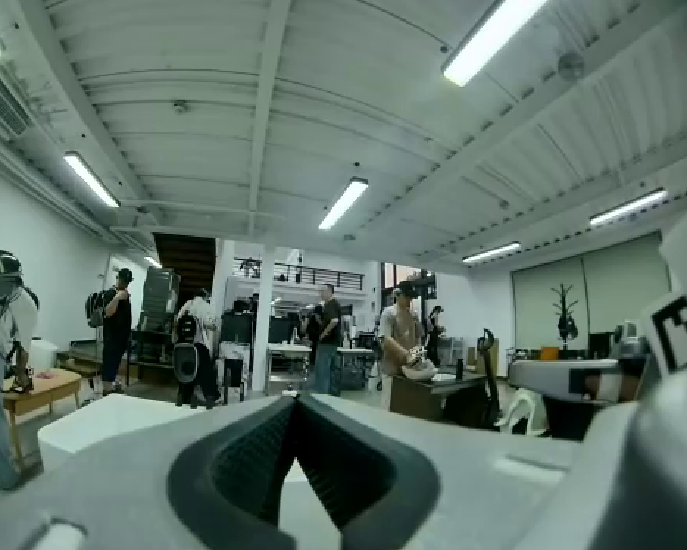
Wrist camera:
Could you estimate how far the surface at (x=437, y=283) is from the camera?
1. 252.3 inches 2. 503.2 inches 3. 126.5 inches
1. 252.3 inches
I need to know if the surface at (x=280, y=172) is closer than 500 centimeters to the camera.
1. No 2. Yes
2. Yes
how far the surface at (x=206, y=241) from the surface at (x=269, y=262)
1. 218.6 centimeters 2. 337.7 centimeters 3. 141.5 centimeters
3. 141.5 centimeters
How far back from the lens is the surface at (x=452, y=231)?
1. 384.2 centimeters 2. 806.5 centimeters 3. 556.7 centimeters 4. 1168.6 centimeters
1. 384.2 centimeters
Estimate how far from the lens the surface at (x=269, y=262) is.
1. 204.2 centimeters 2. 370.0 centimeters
2. 370.0 centimeters
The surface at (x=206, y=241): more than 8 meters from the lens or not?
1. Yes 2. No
2. No
